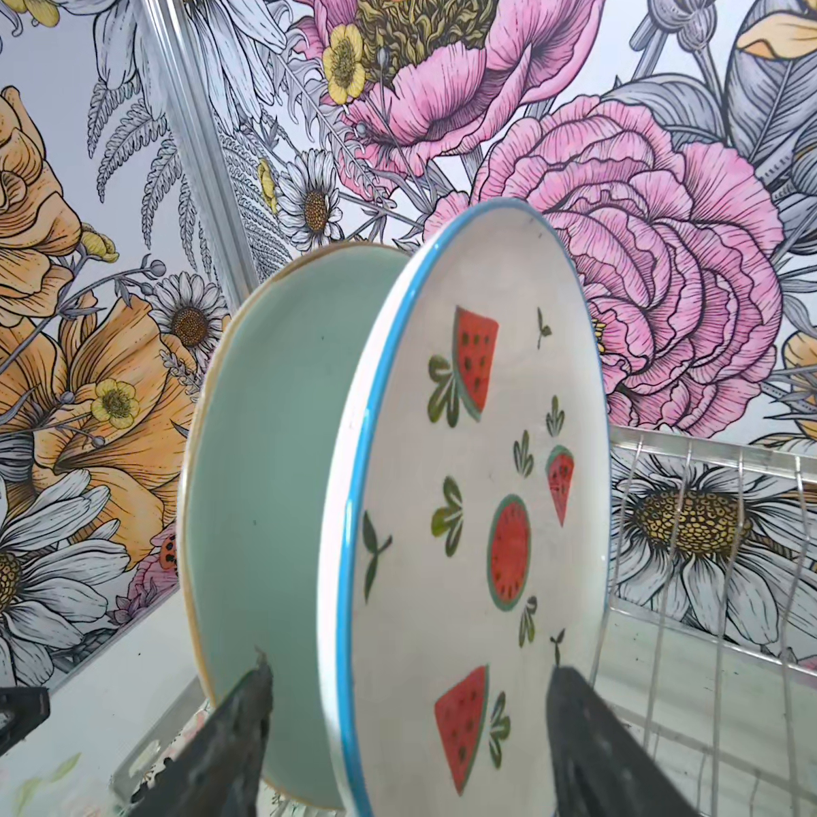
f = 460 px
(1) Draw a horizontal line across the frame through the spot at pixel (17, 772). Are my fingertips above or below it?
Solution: The fingertips appear above the spot at pixel (17, 772) in the frame.
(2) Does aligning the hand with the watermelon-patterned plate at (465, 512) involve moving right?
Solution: yes
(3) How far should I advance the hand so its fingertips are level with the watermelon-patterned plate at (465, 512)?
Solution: Roughly 5.6 centimetres ahead of the tips.
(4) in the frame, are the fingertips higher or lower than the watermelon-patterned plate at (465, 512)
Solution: The fingertips are lower in the frame.
